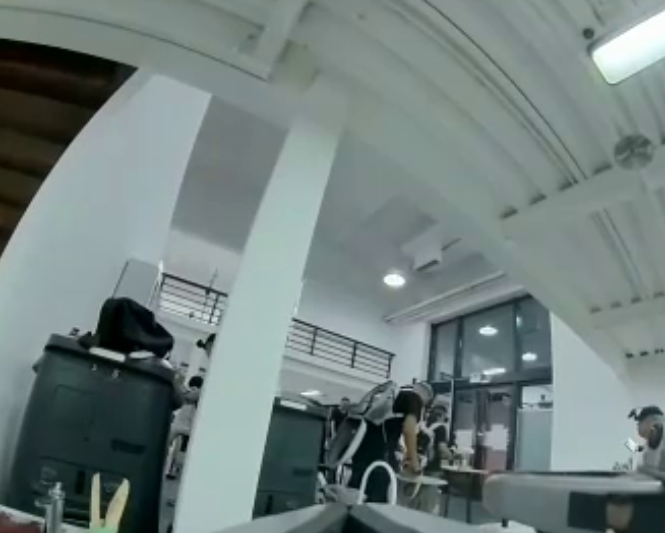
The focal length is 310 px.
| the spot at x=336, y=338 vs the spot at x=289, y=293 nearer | The spot at x=289, y=293 |
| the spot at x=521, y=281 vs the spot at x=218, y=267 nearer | The spot at x=521, y=281 |
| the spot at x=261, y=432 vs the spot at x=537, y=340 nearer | The spot at x=261, y=432 |
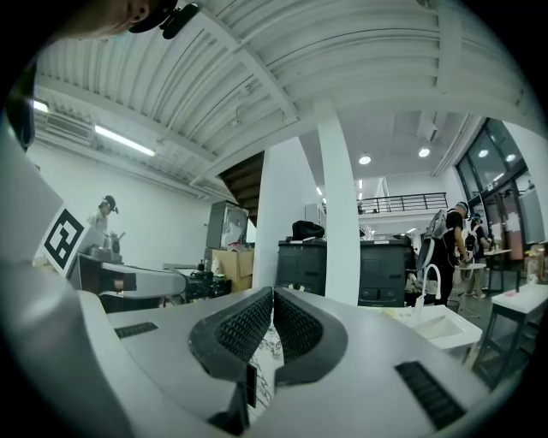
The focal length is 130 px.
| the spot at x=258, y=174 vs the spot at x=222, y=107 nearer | The spot at x=222, y=107 |
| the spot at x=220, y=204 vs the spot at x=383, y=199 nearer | The spot at x=220, y=204 |
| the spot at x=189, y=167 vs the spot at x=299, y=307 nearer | The spot at x=299, y=307 |
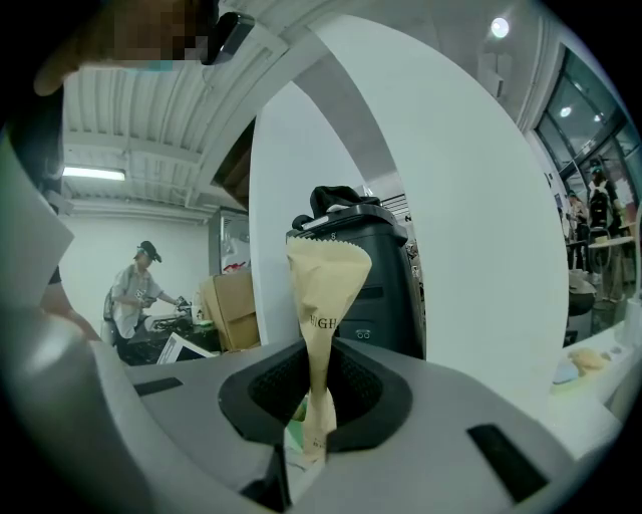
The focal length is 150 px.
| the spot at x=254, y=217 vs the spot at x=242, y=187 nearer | The spot at x=254, y=217 |
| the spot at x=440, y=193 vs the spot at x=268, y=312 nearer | The spot at x=440, y=193 |
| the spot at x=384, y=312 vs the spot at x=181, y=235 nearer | The spot at x=384, y=312 |
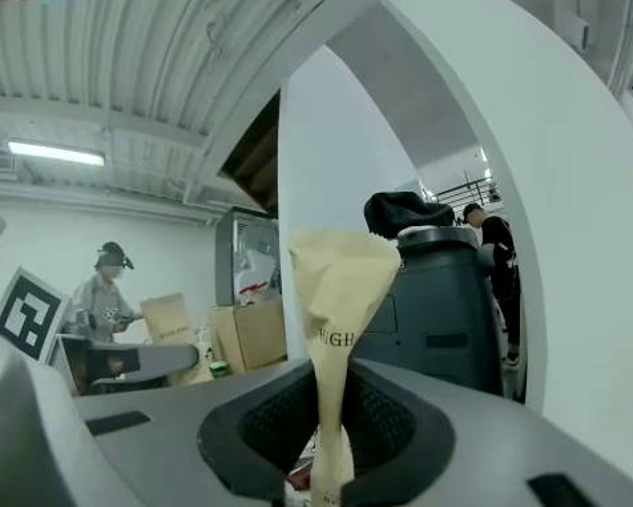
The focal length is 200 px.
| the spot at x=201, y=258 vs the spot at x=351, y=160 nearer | The spot at x=351, y=160 |
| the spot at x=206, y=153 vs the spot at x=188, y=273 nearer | The spot at x=206, y=153 |
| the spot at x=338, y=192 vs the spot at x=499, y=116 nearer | The spot at x=499, y=116 |
